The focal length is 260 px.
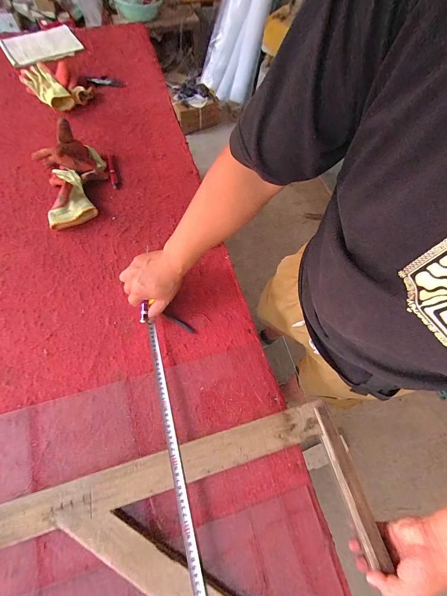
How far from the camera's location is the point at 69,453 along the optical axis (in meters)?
0.499

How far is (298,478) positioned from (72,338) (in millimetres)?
544

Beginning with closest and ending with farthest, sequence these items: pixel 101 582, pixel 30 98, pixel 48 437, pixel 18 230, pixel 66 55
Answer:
pixel 101 582, pixel 48 437, pixel 18 230, pixel 30 98, pixel 66 55

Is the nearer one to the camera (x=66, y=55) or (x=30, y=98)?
(x=30, y=98)

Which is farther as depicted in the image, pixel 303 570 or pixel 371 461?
pixel 371 461

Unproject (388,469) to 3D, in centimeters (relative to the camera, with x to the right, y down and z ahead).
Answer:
(79.6, 82.8, 127.7)

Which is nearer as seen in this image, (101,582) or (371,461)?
(101,582)

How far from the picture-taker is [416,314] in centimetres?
20.7

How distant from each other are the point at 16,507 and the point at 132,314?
0.384 metres

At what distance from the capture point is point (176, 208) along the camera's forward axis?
745 mm

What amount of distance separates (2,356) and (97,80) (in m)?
1.078

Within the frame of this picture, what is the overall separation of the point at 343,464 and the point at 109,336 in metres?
0.526

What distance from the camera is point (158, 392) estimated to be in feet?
1.735

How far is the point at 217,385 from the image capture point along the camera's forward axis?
1.824ft

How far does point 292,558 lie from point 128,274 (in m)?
0.588

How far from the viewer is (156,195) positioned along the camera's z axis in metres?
0.753

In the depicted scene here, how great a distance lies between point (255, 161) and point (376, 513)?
156.4 centimetres

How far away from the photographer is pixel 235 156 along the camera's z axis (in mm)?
353

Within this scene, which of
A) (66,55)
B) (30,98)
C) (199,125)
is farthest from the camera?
(199,125)

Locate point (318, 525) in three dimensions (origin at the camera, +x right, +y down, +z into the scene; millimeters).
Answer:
(169, 406, 473)

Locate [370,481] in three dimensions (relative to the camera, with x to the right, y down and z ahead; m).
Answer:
(0.694, 0.866, 1.247)

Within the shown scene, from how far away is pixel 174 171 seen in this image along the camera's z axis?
31.27 inches

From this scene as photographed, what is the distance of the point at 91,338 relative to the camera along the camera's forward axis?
588 millimetres
